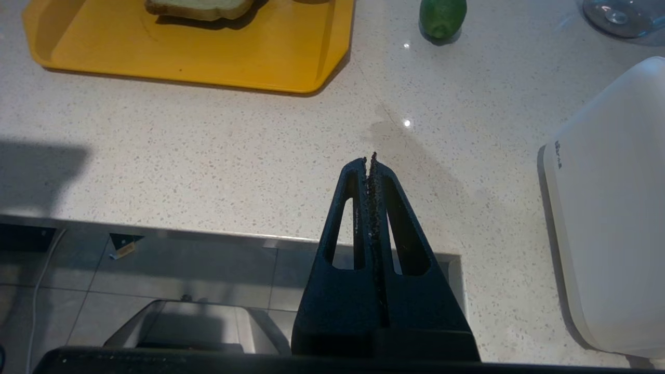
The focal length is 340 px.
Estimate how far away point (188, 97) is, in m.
0.42
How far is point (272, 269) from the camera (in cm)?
114.7
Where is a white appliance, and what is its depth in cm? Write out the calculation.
Location: (603, 159)
Endpoints: (604, 90), (604, 350)
Span in the image = 350 − 90 = 260 px
Actual span ≈ 23.3 cm
Distance from the camera = focal length × actual span / span in the image = 340 × 23.3 / 260 = 30.5 cm
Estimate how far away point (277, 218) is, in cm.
35.4
